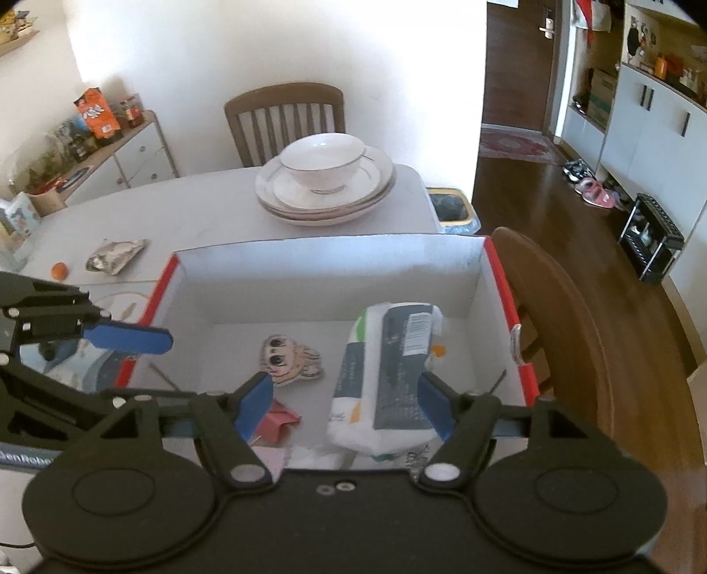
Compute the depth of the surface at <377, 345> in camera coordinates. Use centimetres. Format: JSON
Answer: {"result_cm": 24.7}
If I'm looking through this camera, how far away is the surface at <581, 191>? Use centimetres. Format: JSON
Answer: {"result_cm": 169.5}
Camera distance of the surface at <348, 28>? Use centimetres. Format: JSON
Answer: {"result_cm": 78.9}
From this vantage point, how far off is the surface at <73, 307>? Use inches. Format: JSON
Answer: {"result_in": 5.6}
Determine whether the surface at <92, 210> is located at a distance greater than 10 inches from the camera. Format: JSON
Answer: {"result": true}
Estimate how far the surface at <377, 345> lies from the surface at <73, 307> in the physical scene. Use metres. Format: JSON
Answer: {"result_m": 0.212}
